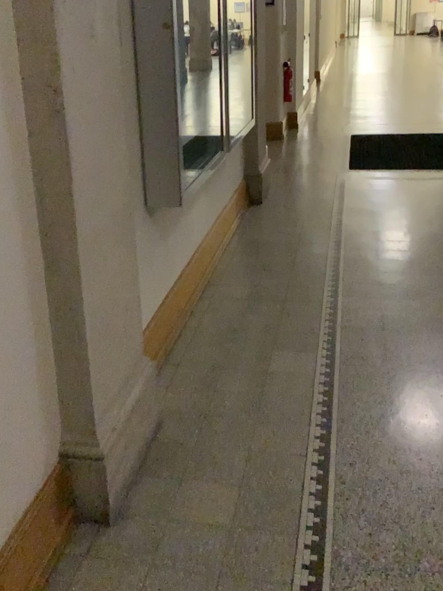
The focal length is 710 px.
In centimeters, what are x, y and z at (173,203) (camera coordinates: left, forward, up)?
(21, 316, 41)

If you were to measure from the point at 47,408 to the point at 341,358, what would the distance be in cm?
152

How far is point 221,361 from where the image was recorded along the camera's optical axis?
324 centimetres

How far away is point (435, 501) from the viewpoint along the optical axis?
2320mm

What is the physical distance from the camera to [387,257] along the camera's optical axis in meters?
4.43

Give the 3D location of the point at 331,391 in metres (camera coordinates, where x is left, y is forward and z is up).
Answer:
(-0.45, 2.97, -0.39)

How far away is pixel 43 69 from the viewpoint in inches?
70.4

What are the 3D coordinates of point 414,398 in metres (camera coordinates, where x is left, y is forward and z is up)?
(-0.76, 2.90, -0.40)

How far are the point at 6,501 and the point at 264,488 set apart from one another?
2.88ft

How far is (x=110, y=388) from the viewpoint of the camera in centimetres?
232

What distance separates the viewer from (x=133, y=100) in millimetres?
2674

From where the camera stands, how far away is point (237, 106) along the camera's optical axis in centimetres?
474

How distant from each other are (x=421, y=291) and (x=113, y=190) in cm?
223

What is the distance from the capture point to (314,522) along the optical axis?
7.39 feet

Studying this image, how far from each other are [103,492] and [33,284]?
27.6 inches

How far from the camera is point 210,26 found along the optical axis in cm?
378

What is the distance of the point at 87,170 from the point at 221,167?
2460 mm

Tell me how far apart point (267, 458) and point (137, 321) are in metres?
0.72
